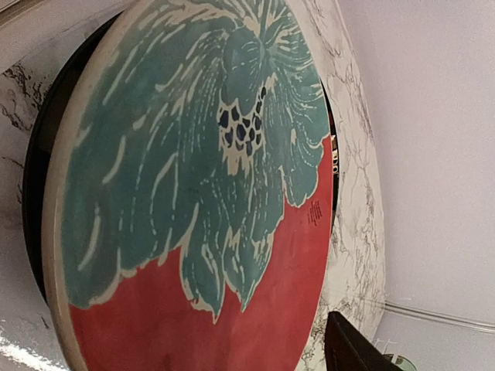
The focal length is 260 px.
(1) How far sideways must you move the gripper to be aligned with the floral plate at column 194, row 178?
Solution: Left 28 millimetres
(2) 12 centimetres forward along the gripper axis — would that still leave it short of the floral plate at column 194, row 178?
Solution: No
